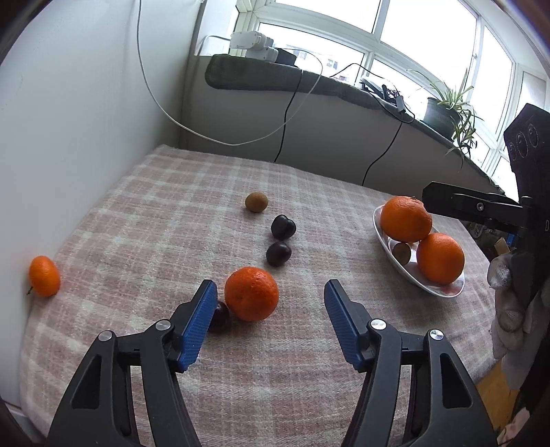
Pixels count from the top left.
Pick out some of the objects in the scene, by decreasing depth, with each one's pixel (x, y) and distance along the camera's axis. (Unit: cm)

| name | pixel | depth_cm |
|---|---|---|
| white power adapter | [400, 105] | 40.5 |
| small brown round fruit | [256, 202] | 25.2 |
| white plate | [411, 271] | 22.9 |
| small brown round fruit | [401, 251] | 22.7 |
| dark purple cherry | [283, 228] | 22.6 |

